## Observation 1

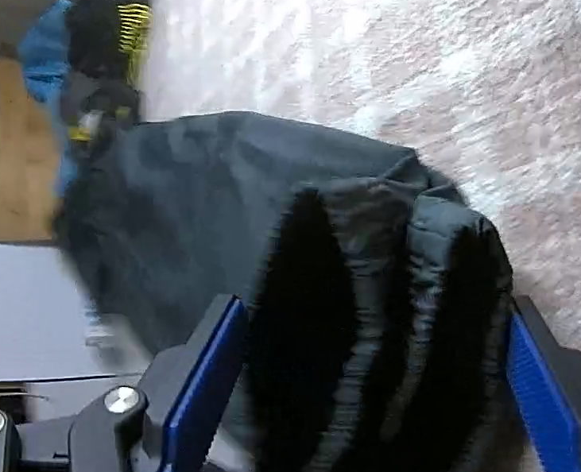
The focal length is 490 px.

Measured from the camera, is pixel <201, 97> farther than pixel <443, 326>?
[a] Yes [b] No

[a] Yes

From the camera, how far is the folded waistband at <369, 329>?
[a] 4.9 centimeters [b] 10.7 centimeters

[b] 10.7 centimeters

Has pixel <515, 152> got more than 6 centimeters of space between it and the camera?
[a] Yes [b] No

[a] Yes

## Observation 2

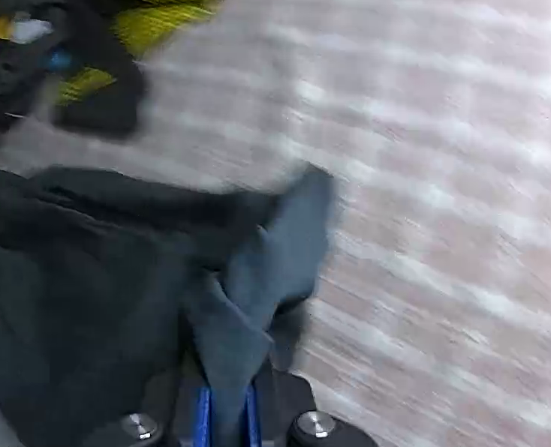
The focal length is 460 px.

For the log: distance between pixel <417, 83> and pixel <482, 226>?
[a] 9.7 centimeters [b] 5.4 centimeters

[a] 9.7 centimeters

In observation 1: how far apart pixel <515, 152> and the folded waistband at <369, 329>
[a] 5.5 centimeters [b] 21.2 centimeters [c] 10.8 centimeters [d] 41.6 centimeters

[a] 5.5 centimeters

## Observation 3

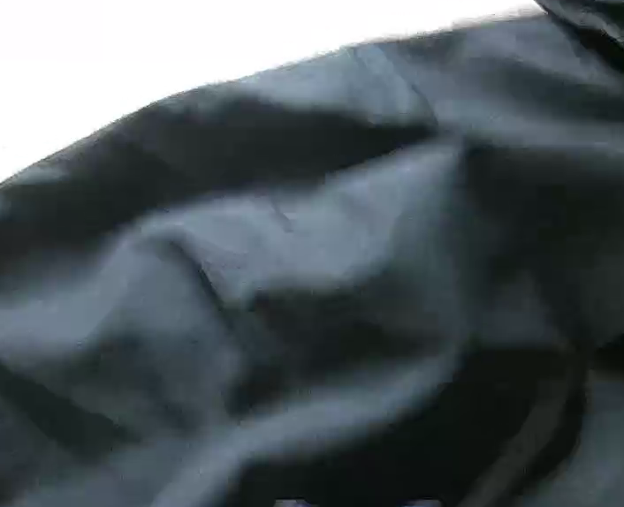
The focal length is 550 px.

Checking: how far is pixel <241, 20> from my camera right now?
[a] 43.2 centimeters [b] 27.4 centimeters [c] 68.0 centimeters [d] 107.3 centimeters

[b] 27.4 centimeters

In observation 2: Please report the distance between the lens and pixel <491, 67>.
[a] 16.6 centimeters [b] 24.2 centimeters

[b] 24.2 centimeters

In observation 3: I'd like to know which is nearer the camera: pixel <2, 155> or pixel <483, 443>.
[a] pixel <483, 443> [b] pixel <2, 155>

[a] pixel <483, 443>

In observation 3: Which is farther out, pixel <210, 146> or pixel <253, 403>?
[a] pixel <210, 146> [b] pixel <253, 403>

[a] pixel <210, 146>

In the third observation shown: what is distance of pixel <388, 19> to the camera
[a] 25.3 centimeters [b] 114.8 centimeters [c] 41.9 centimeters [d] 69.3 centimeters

[a] 25.3 centimeters

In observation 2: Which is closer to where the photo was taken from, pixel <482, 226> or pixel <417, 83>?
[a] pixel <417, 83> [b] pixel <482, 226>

[b] pixel <482, 226>

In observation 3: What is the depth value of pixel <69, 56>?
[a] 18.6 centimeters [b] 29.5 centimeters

[b] 29.5 centimeters

